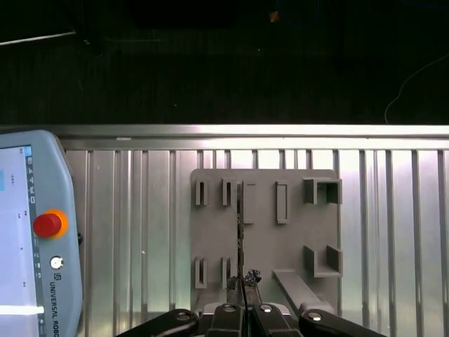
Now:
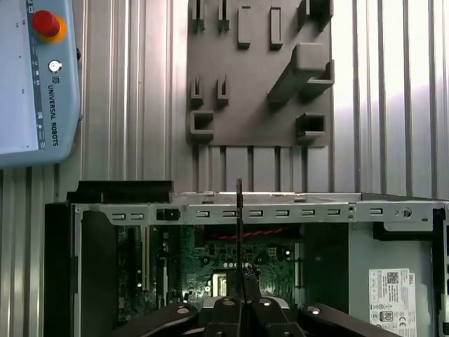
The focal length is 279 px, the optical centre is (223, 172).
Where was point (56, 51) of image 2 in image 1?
[57, 247]
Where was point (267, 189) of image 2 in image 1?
out of view
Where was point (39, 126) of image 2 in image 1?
[41, 321]
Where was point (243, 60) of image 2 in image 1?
[248, 236]
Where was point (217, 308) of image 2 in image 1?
on the gripper
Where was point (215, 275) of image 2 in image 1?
out of view
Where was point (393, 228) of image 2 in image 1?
out of view
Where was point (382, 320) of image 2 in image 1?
out of view
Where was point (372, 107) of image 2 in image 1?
[381, 279]
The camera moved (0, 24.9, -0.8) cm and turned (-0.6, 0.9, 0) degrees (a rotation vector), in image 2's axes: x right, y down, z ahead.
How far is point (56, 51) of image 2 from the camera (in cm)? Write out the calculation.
In image 1: (57, 247)
Lens distortion: small
Without the rotation = (57, 247) rotated by (0.6, -0.9, 0) degrees = (51, 245)
Disparity in y = 245 - 51 = 194 px
Pixels from centre = 245 - 172 = 73 px
Depth = (focal length * move down - pixels from centre * move ahead) / disparity = (279 * 24.9 - 73 * (-0.8)) / 194 = (6947.1 - (-58.4)) / 194 = 7005.5 / 194 = 36.1 cm
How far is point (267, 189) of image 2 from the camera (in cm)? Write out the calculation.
In image 1: out of view, so can't triangulate
Depth by eye ≈ 40.4 cm
